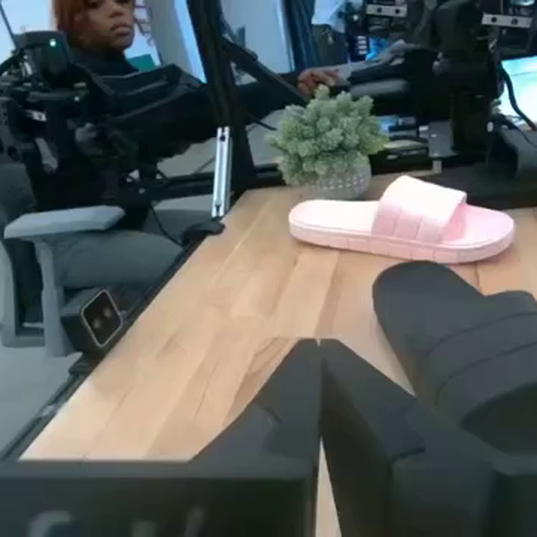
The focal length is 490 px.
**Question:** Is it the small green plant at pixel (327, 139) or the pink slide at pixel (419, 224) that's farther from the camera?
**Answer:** small green plant

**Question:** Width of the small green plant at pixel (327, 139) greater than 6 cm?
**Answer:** Yes.

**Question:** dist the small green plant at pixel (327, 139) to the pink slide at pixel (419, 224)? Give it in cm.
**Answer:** 18.6

